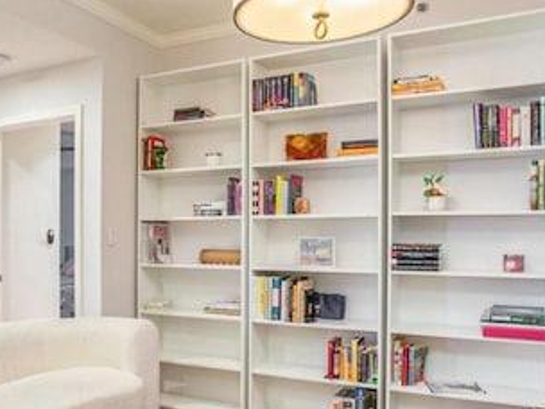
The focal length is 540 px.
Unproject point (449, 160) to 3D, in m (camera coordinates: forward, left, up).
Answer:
(3.25, -0.98, 0.24)

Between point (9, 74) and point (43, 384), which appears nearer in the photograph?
point (43, 384)

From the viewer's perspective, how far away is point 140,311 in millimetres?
3681

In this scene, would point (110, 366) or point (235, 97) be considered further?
point (235, 97)

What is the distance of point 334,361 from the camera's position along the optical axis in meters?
3.21

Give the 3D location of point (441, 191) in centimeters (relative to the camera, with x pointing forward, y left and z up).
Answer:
(321, -93, 7)

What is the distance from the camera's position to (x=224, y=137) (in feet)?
12.6

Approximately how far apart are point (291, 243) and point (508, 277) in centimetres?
128

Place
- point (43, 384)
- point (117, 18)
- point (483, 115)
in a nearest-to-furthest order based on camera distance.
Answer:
point (43, 384) → point (483, 115) → point (117, 18)

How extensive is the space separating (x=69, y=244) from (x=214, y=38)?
2.46 m

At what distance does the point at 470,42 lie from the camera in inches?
129

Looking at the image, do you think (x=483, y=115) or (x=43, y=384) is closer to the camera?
(x=43, y=384)

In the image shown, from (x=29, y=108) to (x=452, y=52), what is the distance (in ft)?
8.94

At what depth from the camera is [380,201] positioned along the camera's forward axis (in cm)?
317

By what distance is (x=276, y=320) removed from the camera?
332 centimetres

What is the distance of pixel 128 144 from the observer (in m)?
3.69

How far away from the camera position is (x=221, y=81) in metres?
3.85

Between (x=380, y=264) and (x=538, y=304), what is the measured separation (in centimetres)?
83

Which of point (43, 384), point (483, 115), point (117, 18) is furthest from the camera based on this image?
point (117, 18)

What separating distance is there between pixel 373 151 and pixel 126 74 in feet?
5.75

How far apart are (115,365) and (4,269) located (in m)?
1.57

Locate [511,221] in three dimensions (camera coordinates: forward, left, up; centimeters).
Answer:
(313, -128, -10)

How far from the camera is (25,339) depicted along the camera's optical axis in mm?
2769
